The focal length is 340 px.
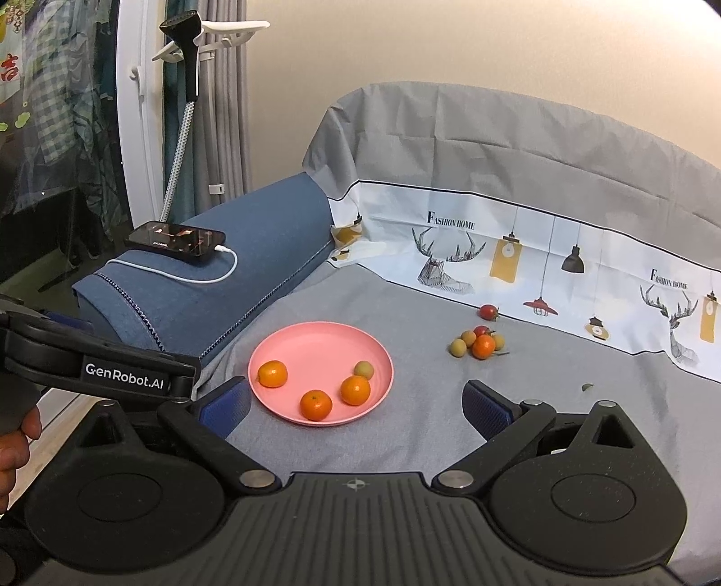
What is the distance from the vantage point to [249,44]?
90.0 cm

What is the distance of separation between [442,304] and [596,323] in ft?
1.156

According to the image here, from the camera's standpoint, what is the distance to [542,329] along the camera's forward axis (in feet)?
1.904

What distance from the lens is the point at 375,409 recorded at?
427mm

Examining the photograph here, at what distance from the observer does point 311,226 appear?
691 mm

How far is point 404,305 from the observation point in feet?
2.090

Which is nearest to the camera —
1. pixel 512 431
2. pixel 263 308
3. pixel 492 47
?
pixel 512 431

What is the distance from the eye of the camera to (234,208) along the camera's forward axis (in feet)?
1.932

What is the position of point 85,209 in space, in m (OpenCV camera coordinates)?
(-1.570, -0.537, 1.426)

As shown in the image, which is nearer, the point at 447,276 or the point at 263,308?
the point at 263,308

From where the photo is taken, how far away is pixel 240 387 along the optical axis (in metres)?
0.122

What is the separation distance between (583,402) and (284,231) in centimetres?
59.6

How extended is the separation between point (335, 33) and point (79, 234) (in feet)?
6.002

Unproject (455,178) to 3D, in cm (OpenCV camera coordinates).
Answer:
(22.8, -28.9, 72.7)

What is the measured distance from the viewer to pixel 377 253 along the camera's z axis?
79.5 centimetres

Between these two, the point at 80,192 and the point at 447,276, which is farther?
the point at 80,192

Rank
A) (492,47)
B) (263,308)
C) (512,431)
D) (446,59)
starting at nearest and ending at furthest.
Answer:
1. (512,431)
2. (263,308)
3. (492,47)
4. (446,59)

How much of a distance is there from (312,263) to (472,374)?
41.0cm

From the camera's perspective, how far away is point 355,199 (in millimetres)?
764

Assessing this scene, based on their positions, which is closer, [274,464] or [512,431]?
[512,431]

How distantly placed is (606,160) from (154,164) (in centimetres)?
136.8

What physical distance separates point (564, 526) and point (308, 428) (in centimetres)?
38.5

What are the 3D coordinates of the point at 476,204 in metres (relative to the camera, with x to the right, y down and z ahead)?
(0.275, -0.225, 0.723)
